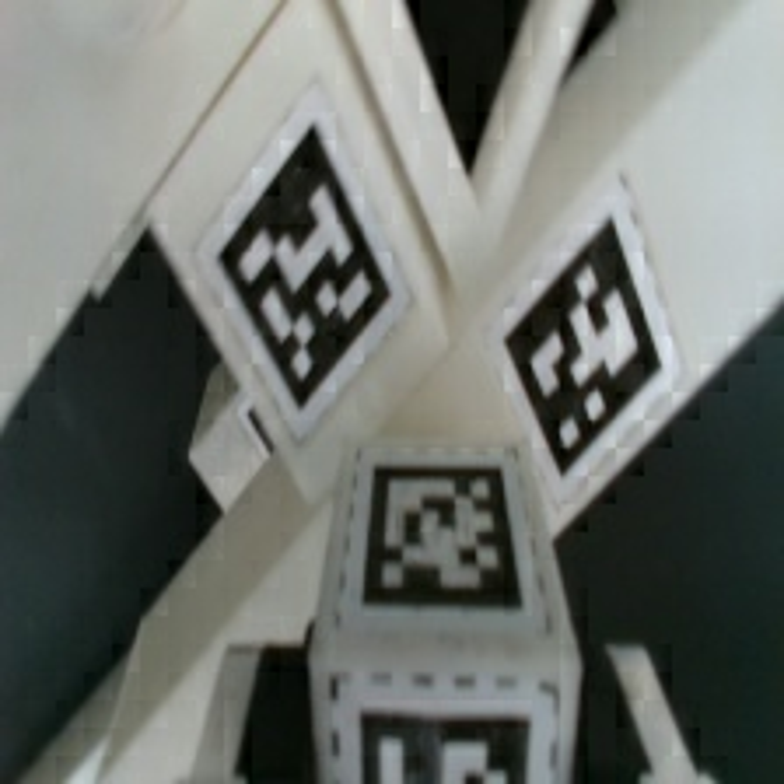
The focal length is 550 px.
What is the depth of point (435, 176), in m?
0.09
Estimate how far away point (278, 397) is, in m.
0.09
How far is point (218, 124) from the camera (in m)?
0.08
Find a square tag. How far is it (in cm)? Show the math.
Pixel: (299, 264)
Endpoints: (223, 299), (381, 233)
Apparent size = √((381 − 223)² + (299 − 233)²) = 171 px
True size ≈ 2.6 cm
Depth = focal length × true size ÷ apparent size = 550 × 2.6 ÷ 171 = 8.4 cm
